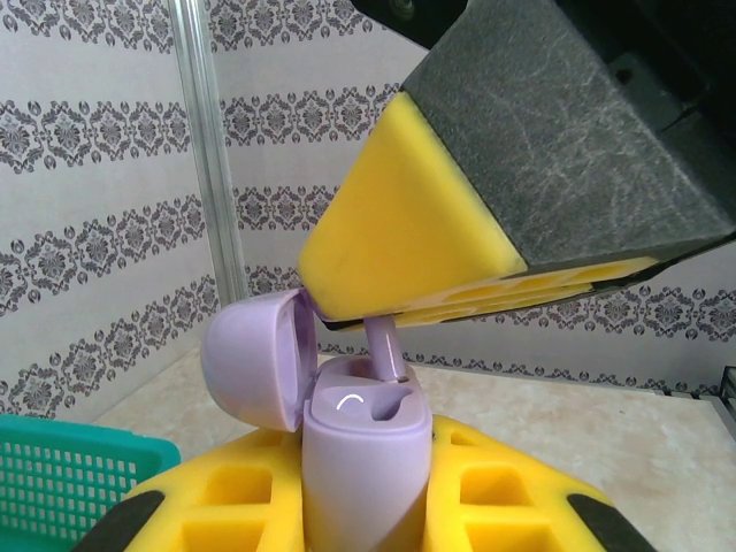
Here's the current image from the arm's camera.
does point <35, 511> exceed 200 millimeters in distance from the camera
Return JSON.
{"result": true}
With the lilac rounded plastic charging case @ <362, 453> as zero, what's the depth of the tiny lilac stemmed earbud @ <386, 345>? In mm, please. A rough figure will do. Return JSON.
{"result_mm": 24}
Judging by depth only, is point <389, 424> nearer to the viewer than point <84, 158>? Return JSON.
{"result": true}
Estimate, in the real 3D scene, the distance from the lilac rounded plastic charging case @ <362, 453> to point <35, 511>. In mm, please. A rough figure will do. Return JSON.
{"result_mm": 457}
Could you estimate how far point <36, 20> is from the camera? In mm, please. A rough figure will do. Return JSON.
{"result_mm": 471}
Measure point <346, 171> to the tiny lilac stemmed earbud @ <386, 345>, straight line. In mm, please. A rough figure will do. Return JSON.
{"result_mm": 601}
